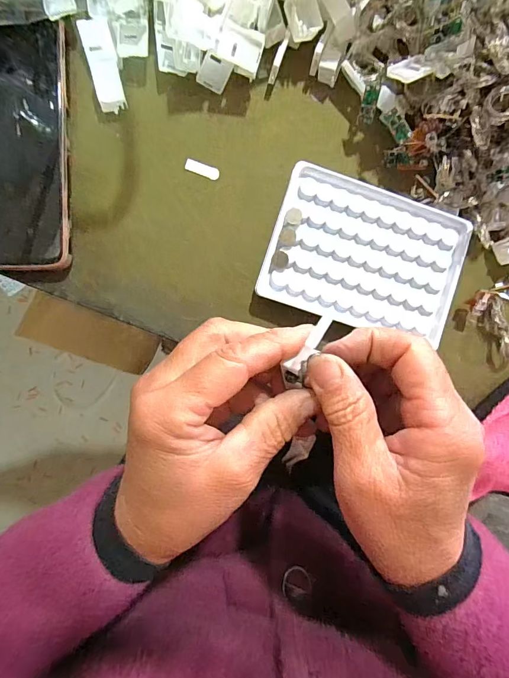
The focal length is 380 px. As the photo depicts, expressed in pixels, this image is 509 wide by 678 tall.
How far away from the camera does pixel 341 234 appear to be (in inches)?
10.05

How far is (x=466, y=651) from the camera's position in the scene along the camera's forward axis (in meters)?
0.174

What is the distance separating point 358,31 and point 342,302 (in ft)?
0.587

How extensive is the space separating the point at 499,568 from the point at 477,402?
0.373 feet

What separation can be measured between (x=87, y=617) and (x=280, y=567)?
171mm

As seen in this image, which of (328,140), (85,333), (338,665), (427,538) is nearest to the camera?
(427,538)

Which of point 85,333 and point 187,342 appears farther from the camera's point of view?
point 85,333

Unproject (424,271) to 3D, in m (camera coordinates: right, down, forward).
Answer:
(0.118, -0.047, 0.262)

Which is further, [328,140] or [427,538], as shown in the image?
[328,140]

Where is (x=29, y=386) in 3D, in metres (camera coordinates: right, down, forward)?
(-0.573, 0.120, 0.954)

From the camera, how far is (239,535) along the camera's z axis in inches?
13.59

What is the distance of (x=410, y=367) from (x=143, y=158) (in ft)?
0.712

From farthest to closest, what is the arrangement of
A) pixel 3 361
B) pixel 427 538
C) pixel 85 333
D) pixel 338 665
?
pixel 3 361 → pixel 85 333 → pixel 338 665 → pixel 427 538

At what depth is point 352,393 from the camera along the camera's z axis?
0.599 feet

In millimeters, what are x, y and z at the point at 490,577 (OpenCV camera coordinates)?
(116, 117, 184)

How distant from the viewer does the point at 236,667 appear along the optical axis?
212 millimetres

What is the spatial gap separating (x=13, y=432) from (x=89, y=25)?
969 millimetres

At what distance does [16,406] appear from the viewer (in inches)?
37.24

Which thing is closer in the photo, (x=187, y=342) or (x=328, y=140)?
(x=187, y=342)

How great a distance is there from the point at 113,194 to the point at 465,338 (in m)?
0.269

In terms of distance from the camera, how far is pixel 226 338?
0.200 metres

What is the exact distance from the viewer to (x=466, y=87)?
0.228 meters

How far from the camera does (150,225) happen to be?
10.02 inches
